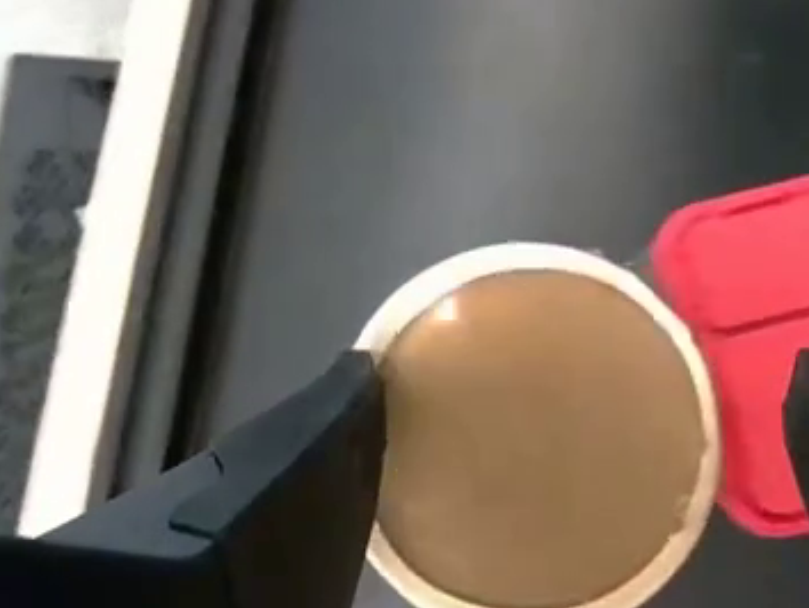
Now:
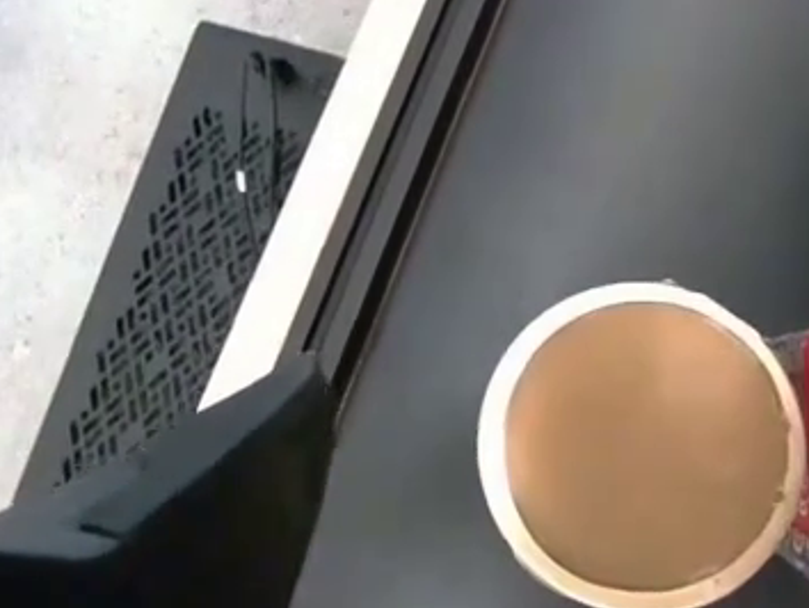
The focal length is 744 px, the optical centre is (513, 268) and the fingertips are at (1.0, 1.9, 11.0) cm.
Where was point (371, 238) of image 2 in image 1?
[185, 247]
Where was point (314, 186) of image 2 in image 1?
[111, 196]
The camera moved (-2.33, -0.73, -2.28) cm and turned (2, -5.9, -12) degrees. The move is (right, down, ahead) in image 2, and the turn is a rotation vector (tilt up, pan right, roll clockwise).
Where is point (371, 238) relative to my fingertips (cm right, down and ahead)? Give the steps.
In image 1: (185, 247)
Lens distortion: small
Corrected for the turn = (185, 247) rotated by (-2, 5.9, 12) degrees = (281, 216)
Parallax in x = 281 − 371 = -90 px
Pixels from centre = 281 − 513 = -232 px
Depth = (focal length × move right − pixels from centre × move ahead) / parallax = (744 × (-2.33) − (-232) × (-2.28)) / (-90) = (-1733.52 − 528.96) / (-90) = -2262.48 / (-90) = 25.1 cm
Right of the camera = (x − centre x) × depth / focal length = (371 − 513) × 25.1 / 744 = -4.8 cm
Down from the camera = (y − centre y) × depth / focal length = (238 − 268) × 25.1 / 744 = -1.0 cm
From the fingertips = (right, down, depth) − fingertips = (-4.8, -1.0, 25.1) − (1.0, 1.9, 11.0) = (-5.8, -2.9, 14.1) cm
Between the fingers? no
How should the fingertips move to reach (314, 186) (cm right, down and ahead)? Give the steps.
In image 1: (111, 196)
Lens distortion: small
Corrected for the turn = (111, 196) rotated by (-2, 5.9, 12) degrees = (226, 155)
Parallax in x = 226 − 314 = -88 px
Pixels from centre = 226 − 513 = -287 px
Depth = (focal length × move right − pixels from centre × move ahead) / parallax = (744 × (-2.33) − (-287) × (-2.28)) / (-88) = (-1733.52 − 654.36) / (-88) = -2387.88 / (-88) = 27.1 cm
Right of the camera = (x − centre x) × depth / focal length = (314 − 513) × 27.1 / 744 = -7.2 cm
Down from the camera = (y − centre y) × depth / focal length = (186 − 268) × 27.1 / 744 = -3.0 cm
From the fingertips = (right, down, depth) − fingertips = (-7.2, -3.0, 27.1) − (1.0, 1.9, 11.0) = (-8.2, -4.9, 16.1) cm
Between the fingers? no
